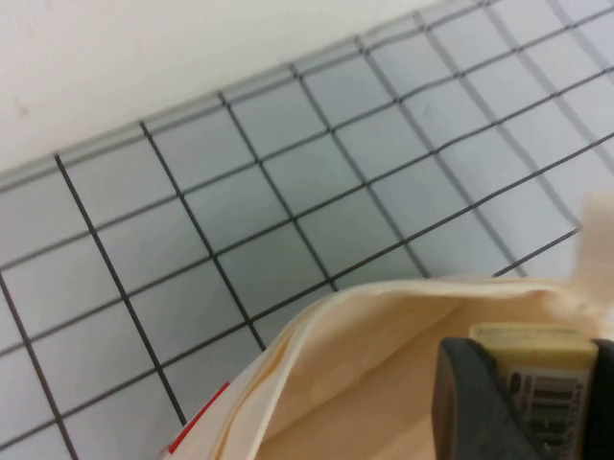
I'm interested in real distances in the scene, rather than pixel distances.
Q1. how far apart the spot at pixel column 102, row 341 and the spot at pixel column 206, row 52
A1. 16.3 cm.

Q2. Out of the spot at pixel column 435, row 149 and the spot at pixel column 102, row 341, which is closer in?
A2. The spot at pixel column 102, row 341.

Q3. From this vantage point, how far off is the spot at pixel column 544, row 196?
A3. 35.6 cm.

Q4. Where along the depth axis is the spot at pixel column 206, row 52, counting from the camera?
A4. 31.7 cm.

Q5. What's the camera's distance to the spot at pixel column 319, row 179?
A5. 34.3 cm.

Q6. In three-dimensional space, how far apart are the spot at pixel column 31, row 296 and the spot at pixel column 544, row 196?
A6. 29.7 cm.

Q7. Work out how far the spot at pixel column 31, row 296 is from the camera's viewpoint.
A7. 29.7 cm.

Q8. How far do you reckon the spot at pixel column 435, row 149 is from the spot at pixel column 319, row 179?
A8. 7.7 cm.

